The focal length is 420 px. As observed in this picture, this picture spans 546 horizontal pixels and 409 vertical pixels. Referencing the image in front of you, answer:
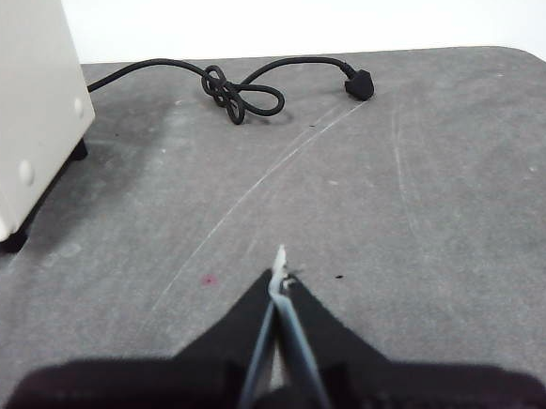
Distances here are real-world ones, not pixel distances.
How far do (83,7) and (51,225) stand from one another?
463mm

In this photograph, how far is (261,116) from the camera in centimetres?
50.8

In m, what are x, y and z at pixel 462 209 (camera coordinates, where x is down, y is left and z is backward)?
(0.004, -0.152, -0.339)

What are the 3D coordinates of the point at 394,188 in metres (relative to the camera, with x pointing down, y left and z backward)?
(-0.014, -0.106, -0.370)

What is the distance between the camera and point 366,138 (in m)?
0.451

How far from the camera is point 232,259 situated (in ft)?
1.005

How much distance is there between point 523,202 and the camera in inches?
13.53

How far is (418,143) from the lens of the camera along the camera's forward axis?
1.427 feet

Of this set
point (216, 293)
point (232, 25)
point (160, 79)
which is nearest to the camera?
point (216, 293)

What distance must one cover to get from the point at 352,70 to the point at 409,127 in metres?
0.109

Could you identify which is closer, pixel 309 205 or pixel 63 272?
pixel 63 272

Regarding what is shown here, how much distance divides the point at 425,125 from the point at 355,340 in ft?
1.399

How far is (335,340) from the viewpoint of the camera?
0.279ft

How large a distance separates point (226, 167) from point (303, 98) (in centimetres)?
19.3

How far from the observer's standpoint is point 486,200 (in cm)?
34.9

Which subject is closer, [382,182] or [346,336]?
[346,336]

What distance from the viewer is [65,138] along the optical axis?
0.376 m

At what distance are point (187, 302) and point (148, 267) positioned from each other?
0.046 m

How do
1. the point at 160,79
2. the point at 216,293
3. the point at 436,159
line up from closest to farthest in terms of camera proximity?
the point at 216,293 → the point at 436,159 → the point at 160,79

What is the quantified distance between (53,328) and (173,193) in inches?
5.95

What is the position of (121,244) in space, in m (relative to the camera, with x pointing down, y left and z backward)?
(0.030, 0.115, -0.324)

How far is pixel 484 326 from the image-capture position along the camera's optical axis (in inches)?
9.81
